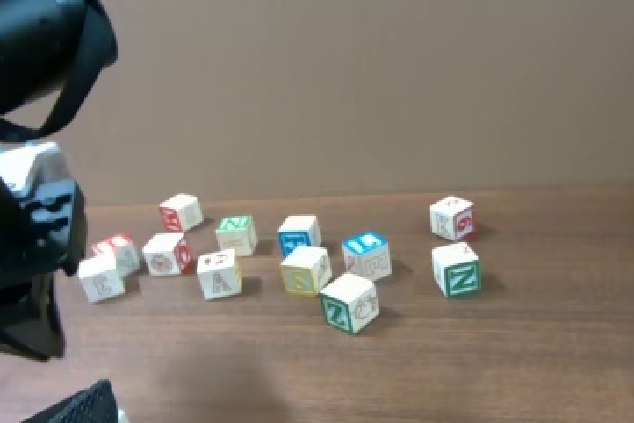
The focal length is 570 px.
The green-faced cube near 348,297 has a width of 0.045 metres.
The pale wooden cube near 453,211 is at a depth of 0.520 metres.
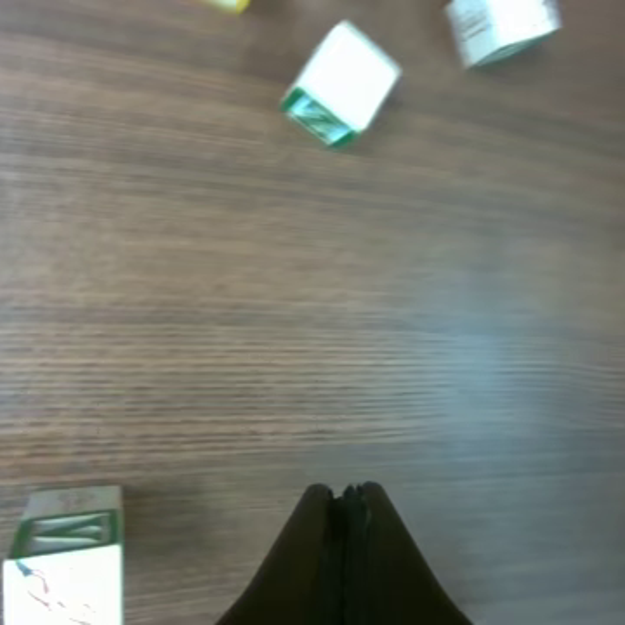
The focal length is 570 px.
The green-faced cube near 349,77 is at a depth of 0.212 metres.
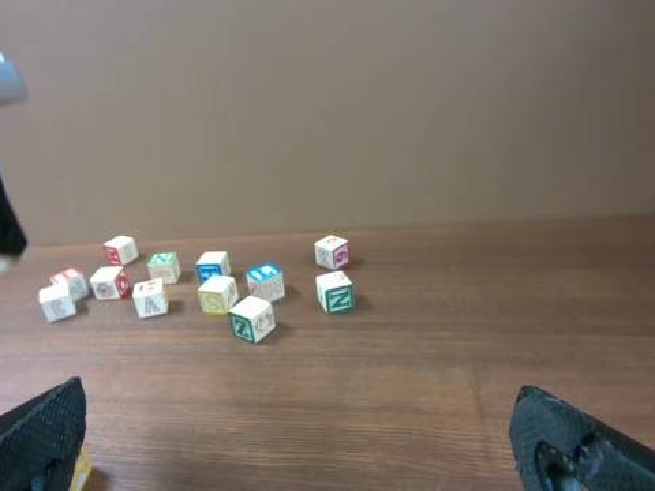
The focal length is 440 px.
The green-faced cube near 164,268 is at a depth of 0.539 metres.
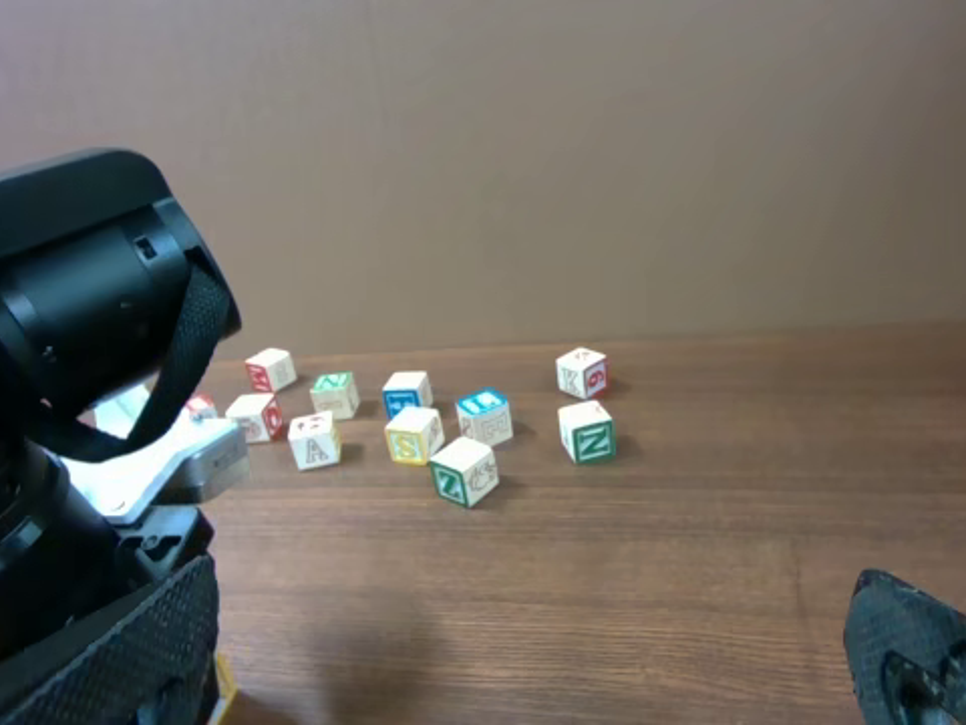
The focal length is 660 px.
The green-faced cube near 335,395 is at a depth of 0.540 metres.
